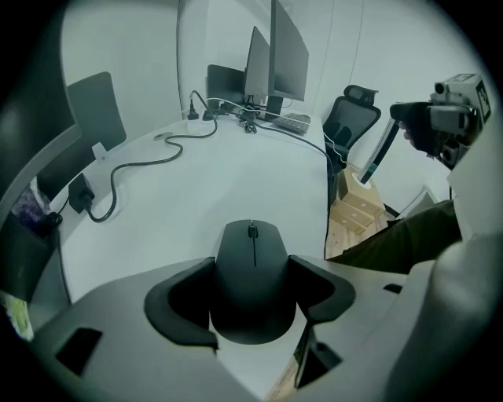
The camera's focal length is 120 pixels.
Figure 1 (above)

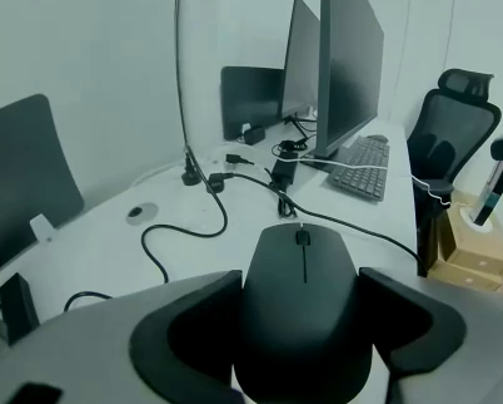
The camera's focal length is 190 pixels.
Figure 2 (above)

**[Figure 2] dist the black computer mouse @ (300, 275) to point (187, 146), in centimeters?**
29.4

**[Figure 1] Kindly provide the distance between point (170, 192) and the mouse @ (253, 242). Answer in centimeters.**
14.1

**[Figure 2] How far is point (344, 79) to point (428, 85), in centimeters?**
123.2

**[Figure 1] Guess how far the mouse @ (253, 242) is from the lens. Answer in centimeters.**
10.8

